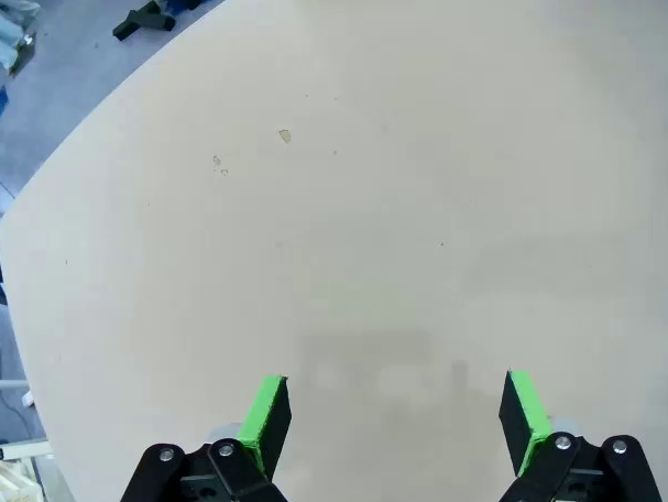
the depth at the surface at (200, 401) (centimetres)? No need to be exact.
27
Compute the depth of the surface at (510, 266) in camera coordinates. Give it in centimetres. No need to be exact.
23
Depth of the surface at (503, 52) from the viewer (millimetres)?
254
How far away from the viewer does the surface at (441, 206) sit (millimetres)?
248
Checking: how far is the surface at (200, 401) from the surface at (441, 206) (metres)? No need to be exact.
0.22
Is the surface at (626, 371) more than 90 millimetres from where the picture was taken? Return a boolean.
true
